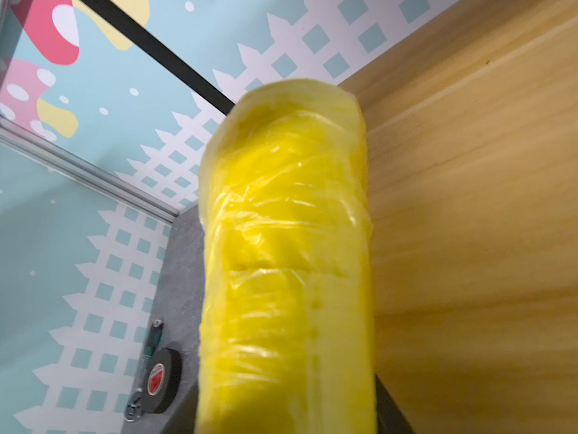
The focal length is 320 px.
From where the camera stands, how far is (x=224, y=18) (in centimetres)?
43.5

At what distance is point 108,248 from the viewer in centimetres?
67.8

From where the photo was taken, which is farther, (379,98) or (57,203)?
(57,203)

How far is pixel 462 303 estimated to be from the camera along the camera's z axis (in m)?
0.106

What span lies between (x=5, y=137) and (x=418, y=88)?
2.415ft

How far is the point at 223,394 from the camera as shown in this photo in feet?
0.239

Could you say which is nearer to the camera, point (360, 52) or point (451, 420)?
point (451, 420)

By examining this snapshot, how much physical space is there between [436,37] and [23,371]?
2.303 feet

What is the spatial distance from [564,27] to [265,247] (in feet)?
0.451

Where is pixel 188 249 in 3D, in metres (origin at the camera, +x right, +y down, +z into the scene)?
(-0.210, 0.063, 0.653)

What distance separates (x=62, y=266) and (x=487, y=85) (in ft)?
2.349

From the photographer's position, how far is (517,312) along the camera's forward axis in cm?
9.5

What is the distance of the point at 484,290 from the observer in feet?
0.340

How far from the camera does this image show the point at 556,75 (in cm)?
11.6

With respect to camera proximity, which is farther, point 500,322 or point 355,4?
point 355,4

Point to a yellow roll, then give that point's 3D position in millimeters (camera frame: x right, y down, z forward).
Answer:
[288,261], at (0, 10, 80)

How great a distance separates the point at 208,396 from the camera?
0.075 meters

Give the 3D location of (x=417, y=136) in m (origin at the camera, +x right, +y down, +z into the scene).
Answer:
(0.059, -0.035, 0.147)
